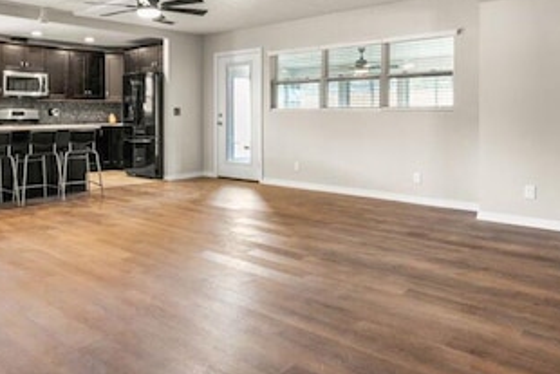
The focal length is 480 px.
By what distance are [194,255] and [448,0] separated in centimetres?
438

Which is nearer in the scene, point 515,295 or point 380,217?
point 515,295

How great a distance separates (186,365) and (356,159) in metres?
5.00

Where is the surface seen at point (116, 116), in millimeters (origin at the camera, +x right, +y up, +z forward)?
(-3622, 1572, 10102)

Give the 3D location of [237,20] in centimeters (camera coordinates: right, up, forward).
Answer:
(-68, 262, 720)

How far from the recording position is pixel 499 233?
16.5 ft

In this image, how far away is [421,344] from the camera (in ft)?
8.80

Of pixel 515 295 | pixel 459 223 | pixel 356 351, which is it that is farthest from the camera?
pixel 459 223

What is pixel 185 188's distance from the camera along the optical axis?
24.2ft

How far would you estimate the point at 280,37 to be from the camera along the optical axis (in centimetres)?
748

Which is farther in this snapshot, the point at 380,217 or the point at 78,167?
the point at 78,167

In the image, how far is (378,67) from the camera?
21.7 ft

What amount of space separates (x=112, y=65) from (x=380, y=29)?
5624mm

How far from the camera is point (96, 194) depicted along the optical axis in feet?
22.3

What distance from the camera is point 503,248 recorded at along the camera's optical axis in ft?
14.9

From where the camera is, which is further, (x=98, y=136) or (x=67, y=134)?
(x=98, y=136)

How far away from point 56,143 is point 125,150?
10.4 feet

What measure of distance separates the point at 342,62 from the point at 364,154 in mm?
1374

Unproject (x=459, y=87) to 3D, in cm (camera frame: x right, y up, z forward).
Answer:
(212, 124, 599)

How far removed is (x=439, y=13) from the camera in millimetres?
5952

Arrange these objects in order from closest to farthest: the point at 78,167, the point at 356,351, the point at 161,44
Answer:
the point at 356,351 < the point at 78,167 < the point at 161,44

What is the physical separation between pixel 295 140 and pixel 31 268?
4.74 meters

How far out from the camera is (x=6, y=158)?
5809mm
